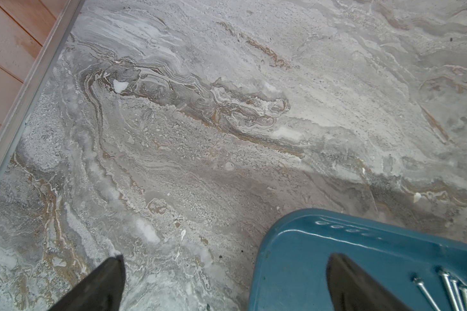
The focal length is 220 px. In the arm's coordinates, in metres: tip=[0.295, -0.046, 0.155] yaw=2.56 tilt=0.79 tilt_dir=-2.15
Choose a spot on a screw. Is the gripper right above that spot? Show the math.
Screw: at (417, 281)
Going straight down, the gripper lands at: (226, 236)
Gap right in the picture ~ 0.193 m
Gap up in the picture ~ -0.039 m
Picture right, in the arm's axes = (cos(yaw), sin(yaw)) = (cos(2.56), sin(2.56)) = (-0.836, 0.549)
Picture up, in the arm's axes = (-sin(yaw), cos(yaw)) = (-0.549, -0.836)
Move = gap right * picture right + gap up * picture up = 0.193 * (-0.836, 0.549) + (-0.039) * (-0.549, -0.836) = (-0.140, 0.139) m
New position = tip + move = (0.295, -0.046) + (-0.140, 0.139) = (0.155, 0.093) m
Distance to move = sqrt((-0.140)**2 + 0.139**2) = 0.197 m
Lined up (within 0.02 m)? 0.197 >= 0.02, so no
